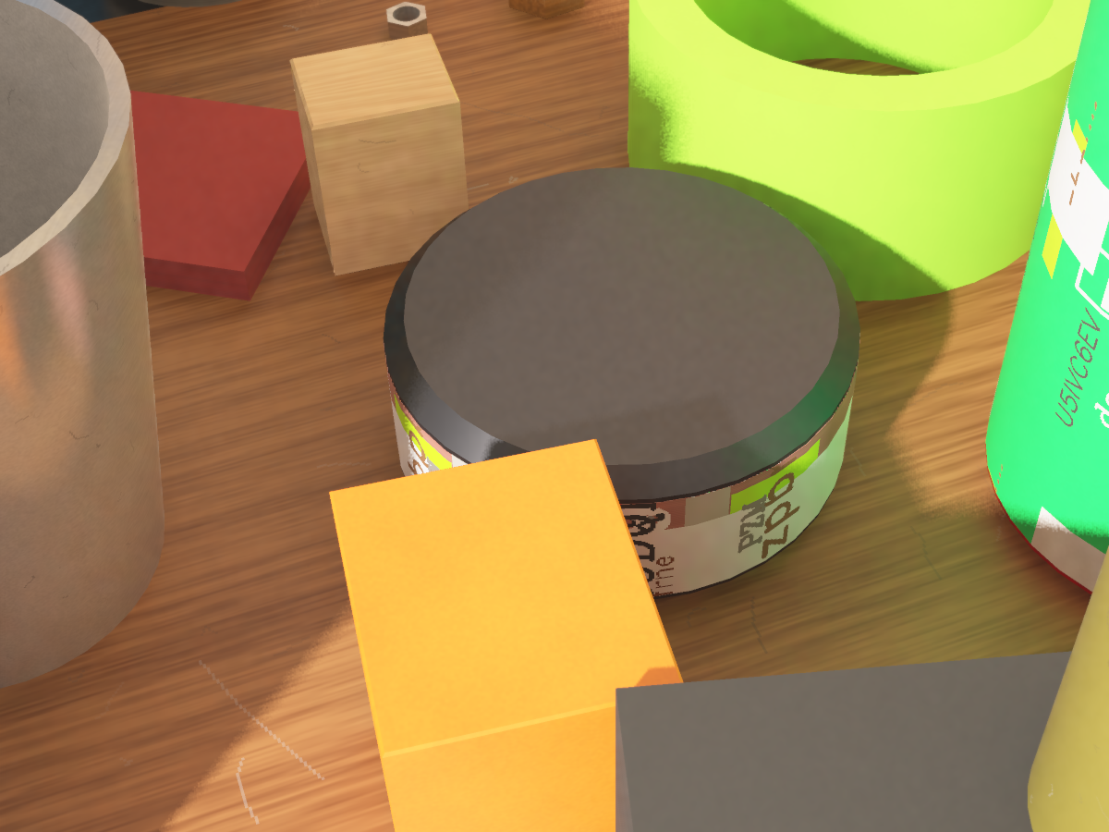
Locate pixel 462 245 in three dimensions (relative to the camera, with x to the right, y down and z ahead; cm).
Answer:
(-1.7, -3.1, 30.3)

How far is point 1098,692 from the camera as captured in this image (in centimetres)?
16.2

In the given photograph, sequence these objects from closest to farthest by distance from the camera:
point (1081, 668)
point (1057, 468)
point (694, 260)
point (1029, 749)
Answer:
point (1081, 668) < point (1029, 749) < point (1057, 468) < point (694, 260)

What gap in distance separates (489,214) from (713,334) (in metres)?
0.052

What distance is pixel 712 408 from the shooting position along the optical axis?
10.77 inches

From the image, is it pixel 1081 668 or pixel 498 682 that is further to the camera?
pixel 498 682

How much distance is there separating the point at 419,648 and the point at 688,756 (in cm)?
3.9

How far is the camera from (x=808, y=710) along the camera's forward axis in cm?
19.8

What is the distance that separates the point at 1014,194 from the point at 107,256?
7.29 inches

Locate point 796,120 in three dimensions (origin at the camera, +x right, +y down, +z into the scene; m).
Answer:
(0.046, -0.056, 0.313)

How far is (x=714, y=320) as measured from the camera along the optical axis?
0.945 feet

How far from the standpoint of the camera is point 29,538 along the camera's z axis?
0.254 m

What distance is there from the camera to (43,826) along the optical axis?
0.861 ft

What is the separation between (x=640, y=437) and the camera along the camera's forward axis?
269mm

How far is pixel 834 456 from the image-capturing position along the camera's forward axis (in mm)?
291

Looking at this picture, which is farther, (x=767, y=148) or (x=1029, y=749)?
(x=767, y=148)

